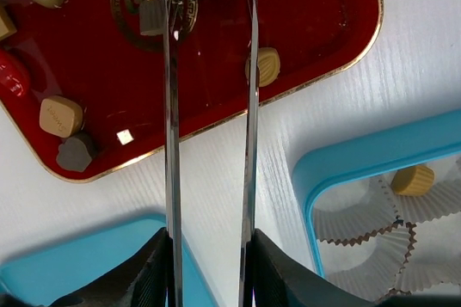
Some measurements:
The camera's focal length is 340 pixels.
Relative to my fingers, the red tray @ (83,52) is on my left.
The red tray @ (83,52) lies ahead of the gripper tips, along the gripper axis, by 13.5 centimetres.
